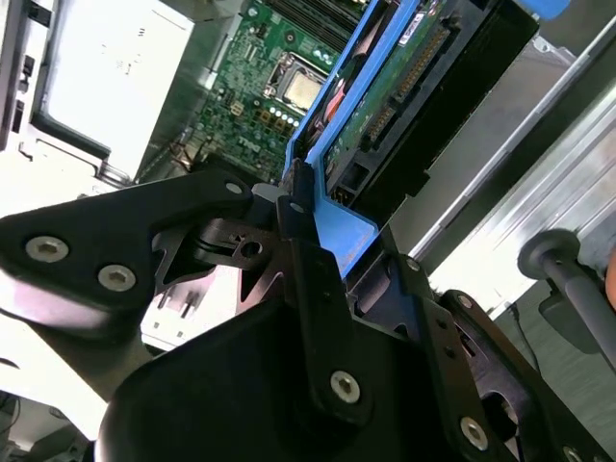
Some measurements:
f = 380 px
From where the camera sits, does the spot at (275,400) lie nearer than the disk located at (403,87)?
A. Yes B. No
=> A. Yes
How far away does the spot at (213,50) sit from the point where this was shot?
A. 37.8 centimeters B. 14.9 centimeters C. 60.2 centimeters D. 23.8 centimeters
=> A. 37.8 centimeters
Would the spot at (352,287) be more than 8 centimeters from the camera in this shot?
A. Yes B. No
=> A. Yes
Who is nearer to the camera, the spot at (110,312) or the spot at (586,372)?
A. the spot at (586,372) B. the spot at (110,312)
=> B. the spot at (110,312)
Using depth, how far is the spot at (110,312) from the disk located at (403,87)?
A. 10.2 centimeters B. 5.1 centimeters C. 2.6 centimeters
=> A. 10.2 centimeters
How far into the scene is the spot at (101,232), counting from the camera?
A. 3.5 centimeters B. 7.4 centimeters
=> B. 7.4 centimeters
Can you measure the spot at (275,400) to the spot at (101,232)?
A. 2.2 centimeters B. 4.6 centimeters
=> B. 4.6 centimeters
dist the spot at (586,372) to the spot at (213,50)?
A. 230.7 centimeters B. 358.2 centimeters
=> A. 230.7 centimeters
